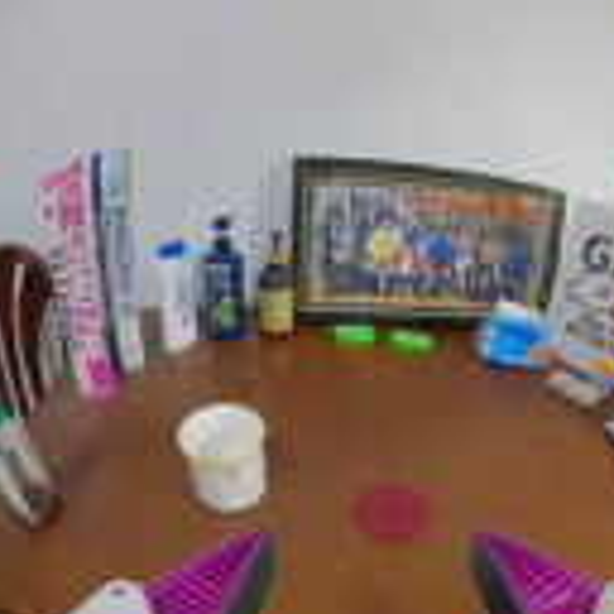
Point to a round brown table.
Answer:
[462, 458]
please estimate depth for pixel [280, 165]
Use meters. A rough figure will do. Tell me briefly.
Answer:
Depth: 0.86m.
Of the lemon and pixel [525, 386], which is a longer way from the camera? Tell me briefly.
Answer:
I can't see the lemon here.
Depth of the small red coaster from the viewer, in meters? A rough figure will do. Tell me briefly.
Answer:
0.43m.
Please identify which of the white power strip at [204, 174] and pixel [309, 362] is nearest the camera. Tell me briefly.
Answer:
This photo doesn't show any white power strip.
